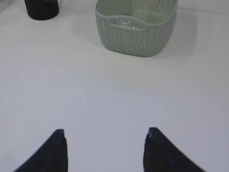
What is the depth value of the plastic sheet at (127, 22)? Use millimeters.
That's 456 mm.

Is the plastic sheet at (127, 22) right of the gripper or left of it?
I'd say right.

